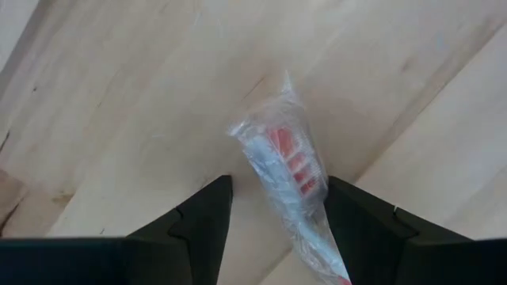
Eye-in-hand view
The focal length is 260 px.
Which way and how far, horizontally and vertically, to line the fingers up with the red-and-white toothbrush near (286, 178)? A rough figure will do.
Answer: 0 centimetres to the right and 1 centimetre up
